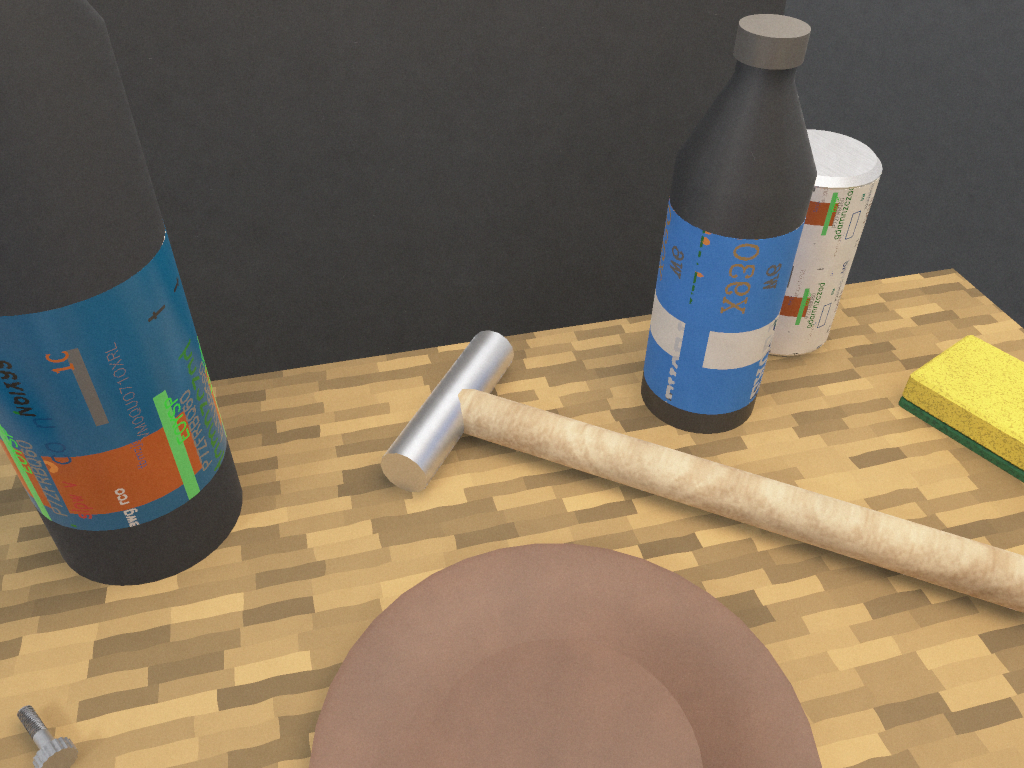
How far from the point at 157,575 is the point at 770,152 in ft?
1.106

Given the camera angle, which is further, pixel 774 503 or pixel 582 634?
pixel 774 503

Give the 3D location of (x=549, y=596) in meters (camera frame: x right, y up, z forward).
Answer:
(0.017, -0.095, 0.379)

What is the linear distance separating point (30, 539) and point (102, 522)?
78 mm

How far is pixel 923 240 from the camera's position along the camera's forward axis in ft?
7.232

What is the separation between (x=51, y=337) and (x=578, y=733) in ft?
0.815

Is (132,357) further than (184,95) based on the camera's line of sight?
No

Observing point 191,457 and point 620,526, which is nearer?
point 191,457

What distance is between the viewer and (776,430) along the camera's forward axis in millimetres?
477

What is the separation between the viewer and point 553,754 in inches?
13.08

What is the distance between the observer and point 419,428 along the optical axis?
1.431 feet

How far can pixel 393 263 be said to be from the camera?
84.0 cm

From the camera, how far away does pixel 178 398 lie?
353 millimetres

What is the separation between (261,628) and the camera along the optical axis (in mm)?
377

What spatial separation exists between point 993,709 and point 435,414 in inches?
11.16

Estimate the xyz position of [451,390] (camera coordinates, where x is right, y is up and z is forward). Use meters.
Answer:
(-0.033, -0.004, 0.459)

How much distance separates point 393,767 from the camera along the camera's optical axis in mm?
323
